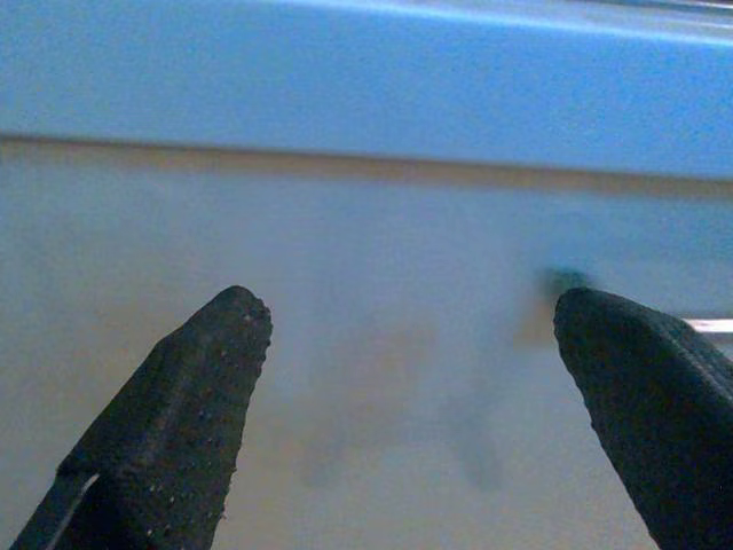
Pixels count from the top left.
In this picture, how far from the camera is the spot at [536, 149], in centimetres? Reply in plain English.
From where the picture was taken, the spot at [536, 149] is about 13.6 cm away.
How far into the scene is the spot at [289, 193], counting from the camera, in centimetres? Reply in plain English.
In camera coordinates, the spot at [289, 193] has a depth of 14.2 cm.
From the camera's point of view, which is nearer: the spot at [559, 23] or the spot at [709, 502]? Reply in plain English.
The spot at [559, 23] and the spot at [709, 502] differ in depth, and the closer of them is the spot at [709, 502].
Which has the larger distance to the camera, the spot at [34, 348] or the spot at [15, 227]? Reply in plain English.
Between the spot at [15, 227] and the spot at [34, 348], the one that lies farther from the camera is the spot at [34, 348].
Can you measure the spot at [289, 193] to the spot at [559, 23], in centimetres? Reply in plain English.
A straight line from the spot at [289, 193] to the spot at [559, 23] would be 8.6 cm long.
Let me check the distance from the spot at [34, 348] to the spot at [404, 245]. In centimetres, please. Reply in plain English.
The Euclidean distance from the spot at [34, 348] to the spot at [404, 245] measures 15.0 cm.
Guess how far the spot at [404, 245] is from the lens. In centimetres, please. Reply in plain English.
Seen from the camera, the spot at [404, 245] lies at a depth of 16.1 cm.
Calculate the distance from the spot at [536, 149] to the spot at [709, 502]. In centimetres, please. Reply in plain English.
A straight line from the spot at [536, 149] to the spot at [709, 502] would be 10.1 cm long.
